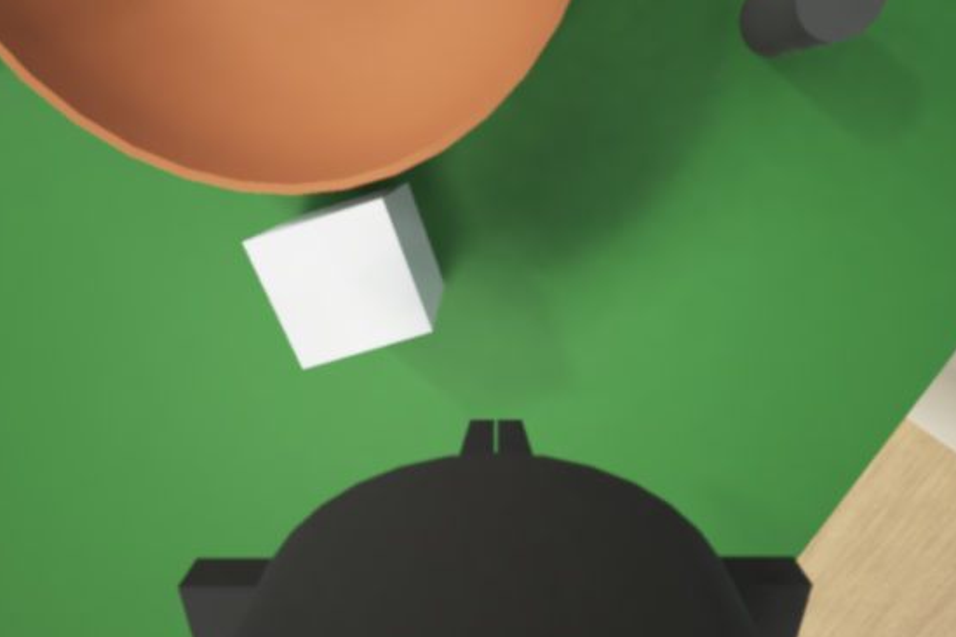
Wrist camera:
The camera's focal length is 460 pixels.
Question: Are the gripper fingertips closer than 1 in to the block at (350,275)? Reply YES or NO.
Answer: NO

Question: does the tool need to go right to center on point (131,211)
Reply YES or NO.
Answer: NO

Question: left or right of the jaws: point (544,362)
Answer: right

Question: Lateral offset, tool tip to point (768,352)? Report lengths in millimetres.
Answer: 125 mm right

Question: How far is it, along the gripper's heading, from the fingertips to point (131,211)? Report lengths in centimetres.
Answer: 8.0 cm

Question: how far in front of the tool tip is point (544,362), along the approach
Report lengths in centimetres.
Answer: 8.0 cm

